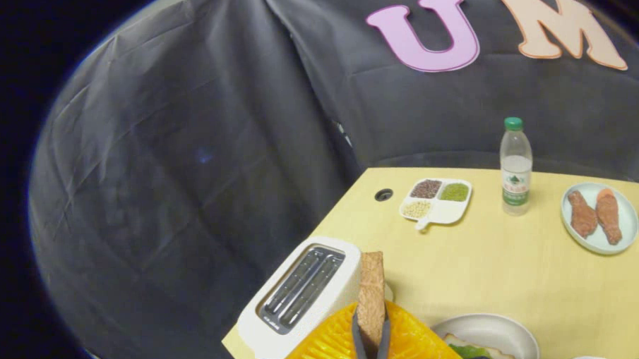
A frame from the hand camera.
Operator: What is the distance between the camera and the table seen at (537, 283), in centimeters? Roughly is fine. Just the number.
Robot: 21
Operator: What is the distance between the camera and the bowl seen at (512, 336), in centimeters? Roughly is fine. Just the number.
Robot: 16
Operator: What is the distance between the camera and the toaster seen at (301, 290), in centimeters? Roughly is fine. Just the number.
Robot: 28
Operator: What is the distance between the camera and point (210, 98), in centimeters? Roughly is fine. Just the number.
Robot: 69
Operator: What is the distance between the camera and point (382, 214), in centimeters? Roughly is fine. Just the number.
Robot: 57
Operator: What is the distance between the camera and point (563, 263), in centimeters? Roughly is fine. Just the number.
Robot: 20
